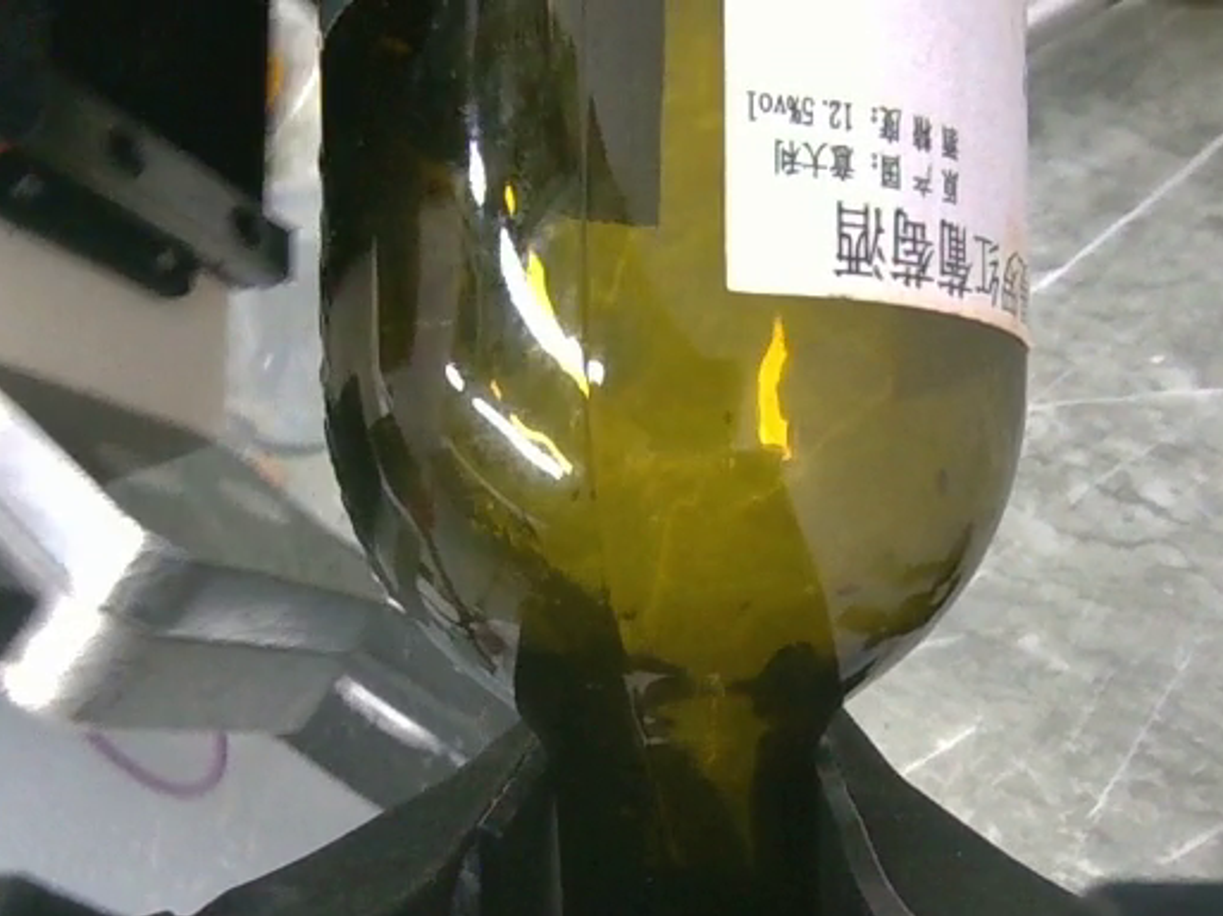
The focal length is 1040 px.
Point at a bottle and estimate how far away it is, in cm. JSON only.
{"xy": [673, 261], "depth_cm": 8.9}
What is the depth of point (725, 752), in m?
0.104
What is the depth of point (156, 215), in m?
0.131
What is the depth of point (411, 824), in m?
0.090
